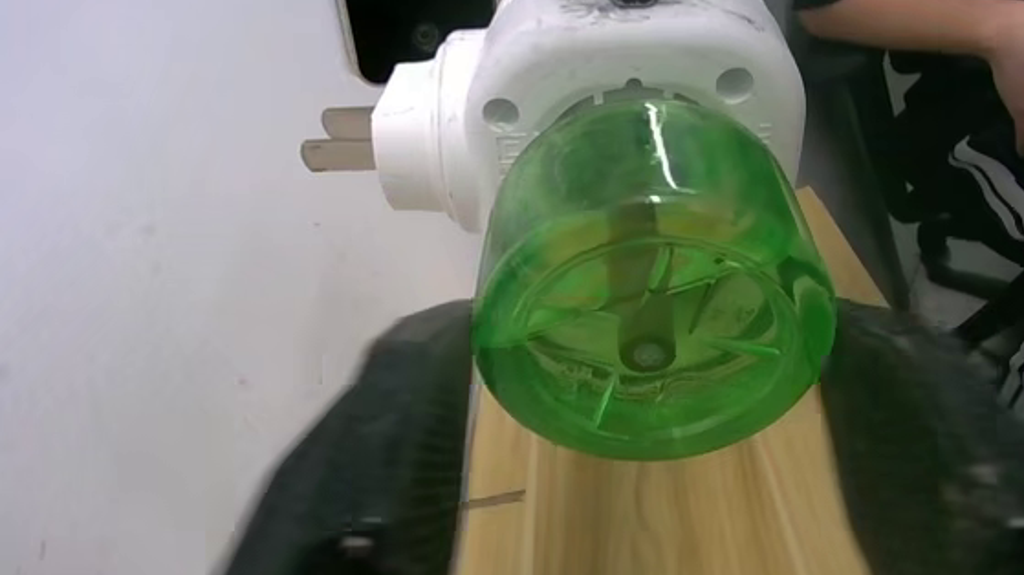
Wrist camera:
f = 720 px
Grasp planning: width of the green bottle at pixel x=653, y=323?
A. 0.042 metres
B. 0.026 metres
A.
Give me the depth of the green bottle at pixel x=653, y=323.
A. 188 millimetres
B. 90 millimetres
B.
